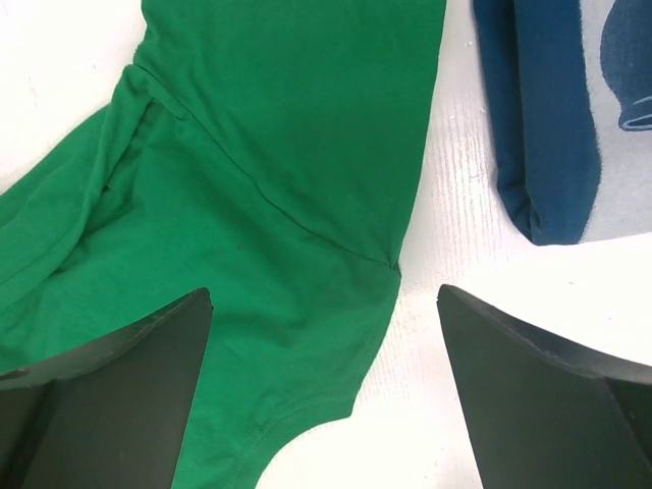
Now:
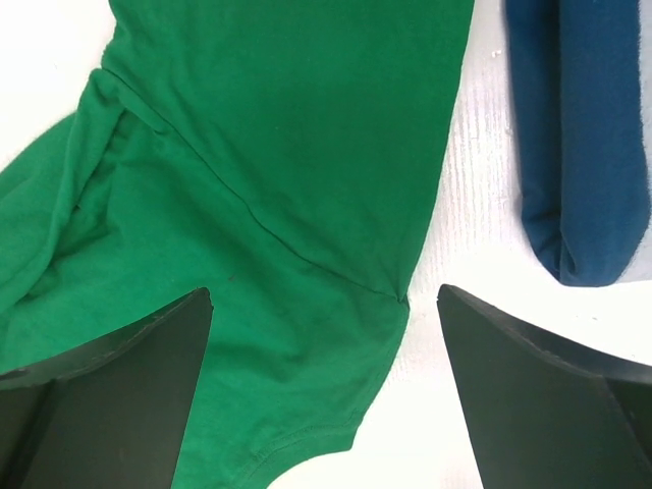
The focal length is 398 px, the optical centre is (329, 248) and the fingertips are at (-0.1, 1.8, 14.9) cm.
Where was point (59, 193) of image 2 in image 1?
[92, 174]
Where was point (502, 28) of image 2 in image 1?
[472, 22]
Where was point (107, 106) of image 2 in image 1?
[136, 97]
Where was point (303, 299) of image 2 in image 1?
[304, 266]
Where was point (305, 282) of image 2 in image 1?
[306, 250]
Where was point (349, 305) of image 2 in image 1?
[346, 270]
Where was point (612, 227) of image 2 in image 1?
[569, 182]
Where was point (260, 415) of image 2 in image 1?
[265, 384]
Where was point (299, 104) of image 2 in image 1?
[299, 92]
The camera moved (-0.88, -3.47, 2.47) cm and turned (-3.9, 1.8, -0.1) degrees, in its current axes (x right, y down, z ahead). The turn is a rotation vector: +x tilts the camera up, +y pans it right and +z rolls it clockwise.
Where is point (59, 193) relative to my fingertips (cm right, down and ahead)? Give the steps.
Same point in image 1: (92, 174)
Lens distortion: small
Corrected for the turn = (92, 174) rotated by (3.9, -1.8, 0.1) degrees = (71, 143)
Parallax in y = 143 - 193 = -50 px
Pixels from centre = 143 - 248 = -105 px
Depth = (focal length · move down - pixels from centre · move ahead) / parallax = (398 · (-3.47) - (-105) · 2.47) / (-50) = (-1381.06 - (-259.35)) / (-50) = -1121.71 / (-50) = 22.4 cm
Right of the camera ≈ -15.5 cm
Down from the camera ≈ -3.2 cm
From the fingertips = (right, down, depth) - fingertips = (-15.5, -3.2, 22.4) - (-0.1, 1.8, 14.9) = (-15.4, -5.0, 7.5) cm
Between the fingers? no
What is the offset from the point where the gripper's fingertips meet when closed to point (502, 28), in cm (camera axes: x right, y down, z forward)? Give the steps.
Same point in image 1: (472, 22)
Lens distortion: small
Corrected for the turn = (472, 22) rotated by (3.9, -1.8, 0.1) degrees = (464, -12)
Parallax in y = -12 - 28 = -40 px
Pixels from centre = -12 - 248 = -260 px
Depth = (focal length · move down - pixels from centre · move ahead) / parallax = (398 · (-3.47) - (-260) · 2.47) / (-40) = (-1381.06 - (-642.2)) / (-40) = -738.86 / (-40) = 18.5 cm
Right of the camera ≈ 8.1 cm
Down from the camera ≈ -10.5 cm
From the fingertips = (right, down, depth) - fingertips = (8.1, -10.5, 18.5) - (-0.1, 1.8, 14.9) = (8.2, -12.3, 3.6) cm
Between the fingers? no
